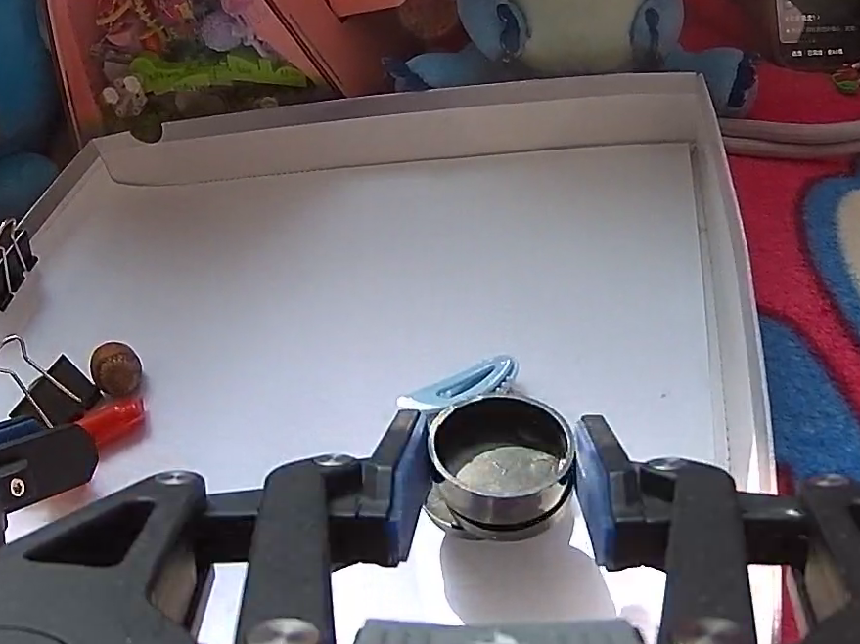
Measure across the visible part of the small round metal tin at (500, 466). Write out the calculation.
Actual size ≈ 3.2 cm
Edge pixels: (498, 539), (502, 394)
Size in the image = √((502 − 498)² + (539 − 394)²) = 145 px
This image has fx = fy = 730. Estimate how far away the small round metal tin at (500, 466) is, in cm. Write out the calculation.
Depth = focal length × actual size / size in the image = 730 × 3.2 / 145 = 16.1 cm
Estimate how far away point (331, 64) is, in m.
0.31
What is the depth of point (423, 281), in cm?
25.9
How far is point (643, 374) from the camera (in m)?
0.21
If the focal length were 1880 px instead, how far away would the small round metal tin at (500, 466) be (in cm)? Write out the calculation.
Depth = focal length × actual size / size in the image = 1880 × 3.2 / 145 = 41.5 cm
